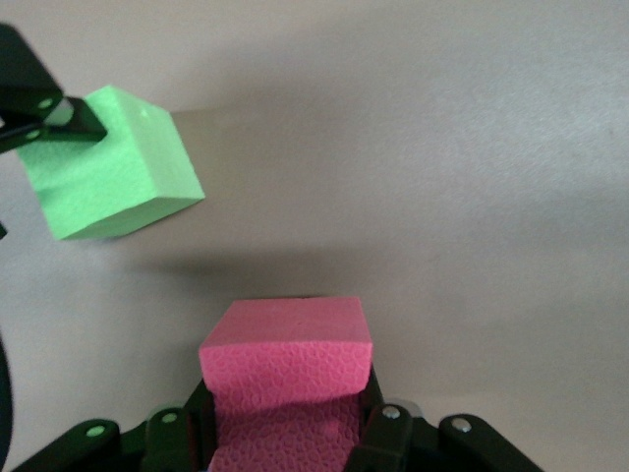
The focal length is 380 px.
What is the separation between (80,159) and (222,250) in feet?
0.309

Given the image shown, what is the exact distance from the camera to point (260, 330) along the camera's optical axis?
0.459 feet

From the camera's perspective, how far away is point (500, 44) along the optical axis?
0.686 feet

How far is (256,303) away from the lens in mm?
179

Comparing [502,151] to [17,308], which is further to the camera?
[17,308]

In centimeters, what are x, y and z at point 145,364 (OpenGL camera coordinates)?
(-11.9, -8.8, -26.3)

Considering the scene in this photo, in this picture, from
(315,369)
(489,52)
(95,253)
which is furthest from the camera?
(95,253)

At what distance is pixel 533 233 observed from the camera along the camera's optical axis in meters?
0.214

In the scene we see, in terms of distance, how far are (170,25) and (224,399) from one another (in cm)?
22.9

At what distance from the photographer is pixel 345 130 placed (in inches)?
8.93

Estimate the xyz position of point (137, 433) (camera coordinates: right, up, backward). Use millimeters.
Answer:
(-55, -60, -115)

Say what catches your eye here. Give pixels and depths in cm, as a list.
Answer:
- red foam cube (288, 369): 12.8 cm

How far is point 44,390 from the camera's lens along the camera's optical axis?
279mm

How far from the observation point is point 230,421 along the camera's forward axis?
13.2 cm

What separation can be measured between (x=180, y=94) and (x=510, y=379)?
0.879 ft

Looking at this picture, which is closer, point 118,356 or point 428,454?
point 428,454

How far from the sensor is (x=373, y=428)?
10.7 centimetres

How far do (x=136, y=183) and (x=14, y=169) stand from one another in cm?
15.1
